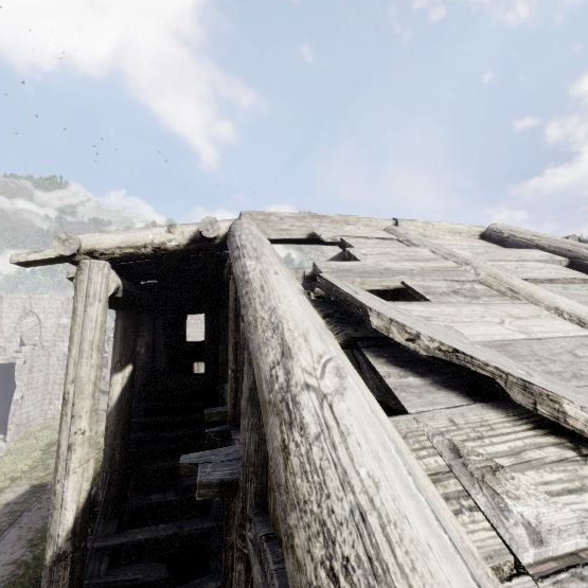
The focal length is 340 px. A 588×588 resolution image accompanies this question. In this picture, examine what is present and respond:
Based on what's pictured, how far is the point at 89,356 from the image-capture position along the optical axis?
4684 mm

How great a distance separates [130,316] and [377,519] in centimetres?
700

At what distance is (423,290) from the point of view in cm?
320

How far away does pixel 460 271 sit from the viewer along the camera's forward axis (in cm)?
380

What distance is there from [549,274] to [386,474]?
417cm

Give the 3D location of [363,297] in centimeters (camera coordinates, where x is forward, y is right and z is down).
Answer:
(223, 47, 2)

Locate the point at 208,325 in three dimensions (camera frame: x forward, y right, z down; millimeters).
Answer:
(9494, -2336, 884)

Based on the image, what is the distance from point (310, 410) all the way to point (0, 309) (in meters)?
38.6

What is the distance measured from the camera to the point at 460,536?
0.90 m

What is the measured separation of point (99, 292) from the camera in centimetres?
483

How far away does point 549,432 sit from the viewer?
55.0 inches

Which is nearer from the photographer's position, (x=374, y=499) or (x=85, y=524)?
(x=374, y=499)

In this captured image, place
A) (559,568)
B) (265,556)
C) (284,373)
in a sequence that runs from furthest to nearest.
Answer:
(265,556) > (284,373) > (559,568)

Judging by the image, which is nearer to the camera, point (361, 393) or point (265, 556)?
point (361, 393)

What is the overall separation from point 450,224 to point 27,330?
4833 centimetres

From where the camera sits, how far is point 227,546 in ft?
14.8

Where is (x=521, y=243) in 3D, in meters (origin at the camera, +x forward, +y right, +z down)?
(5.37, 3.75, -0.83)

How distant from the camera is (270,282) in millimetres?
2761

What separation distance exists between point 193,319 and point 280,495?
3496 centimetres

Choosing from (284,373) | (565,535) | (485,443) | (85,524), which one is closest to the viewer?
(565,535)

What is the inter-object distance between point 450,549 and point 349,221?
16.8ft

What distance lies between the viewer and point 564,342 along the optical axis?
7.64 ft
